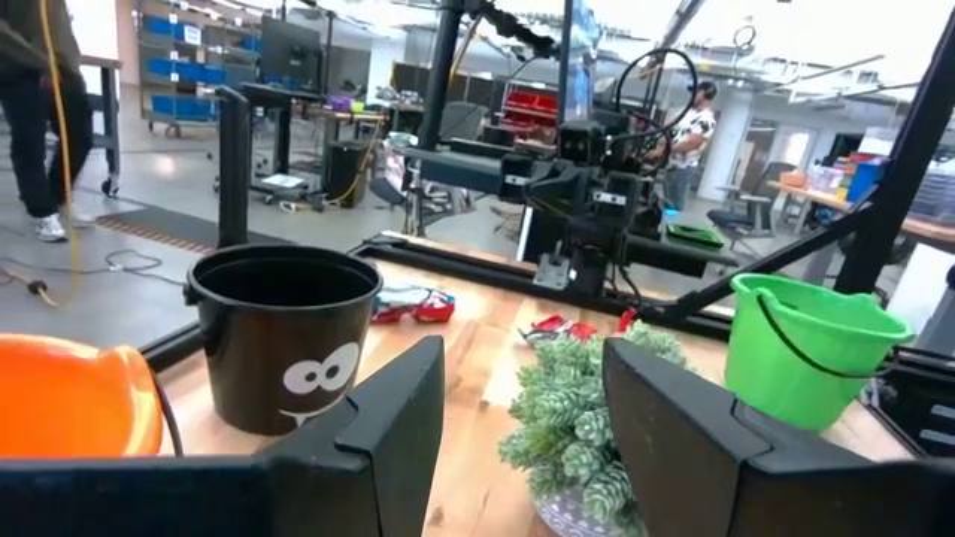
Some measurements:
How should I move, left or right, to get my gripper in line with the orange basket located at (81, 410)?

left

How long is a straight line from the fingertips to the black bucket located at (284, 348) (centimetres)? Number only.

27.4

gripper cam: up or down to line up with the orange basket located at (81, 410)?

down

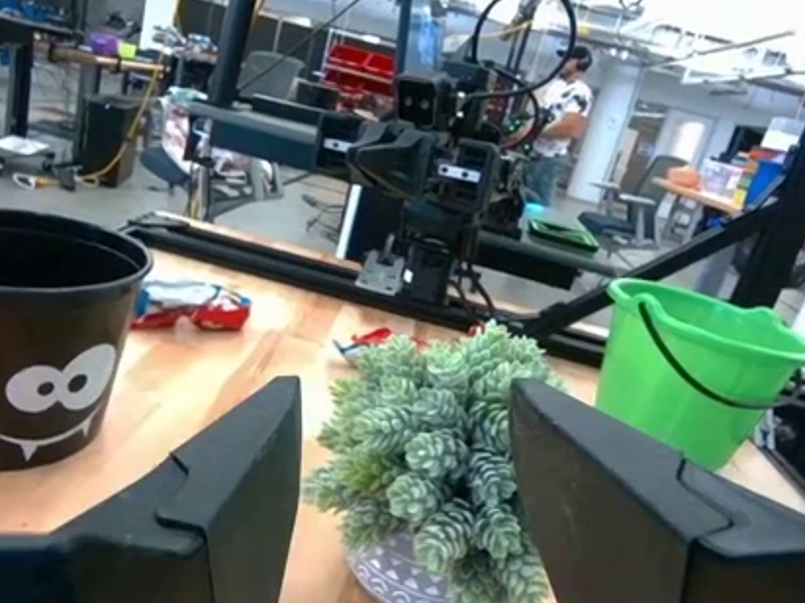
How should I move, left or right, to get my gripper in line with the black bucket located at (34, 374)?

left

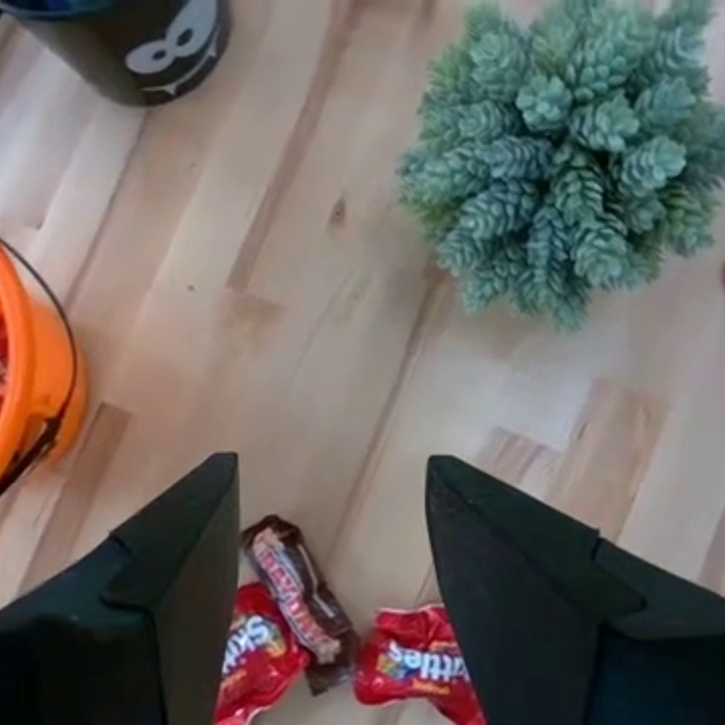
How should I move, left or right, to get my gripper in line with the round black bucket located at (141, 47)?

left

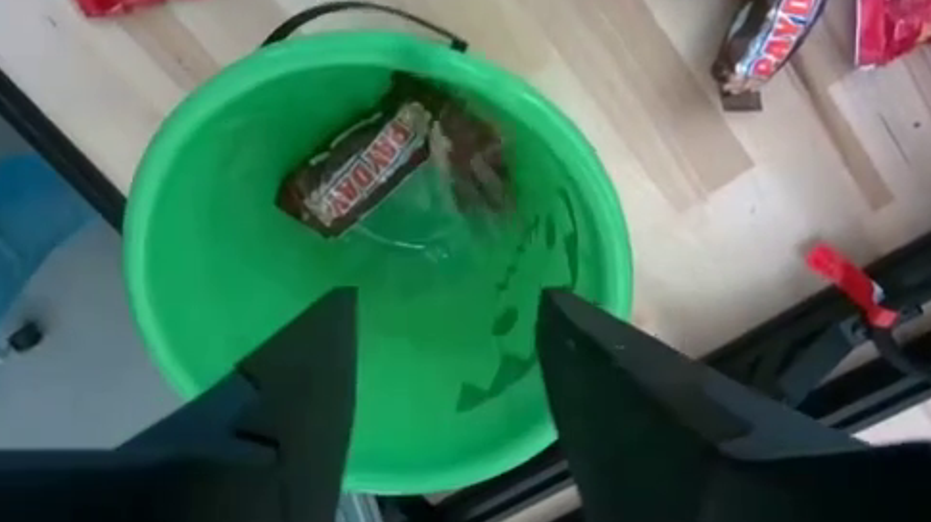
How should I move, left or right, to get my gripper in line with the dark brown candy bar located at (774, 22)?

right

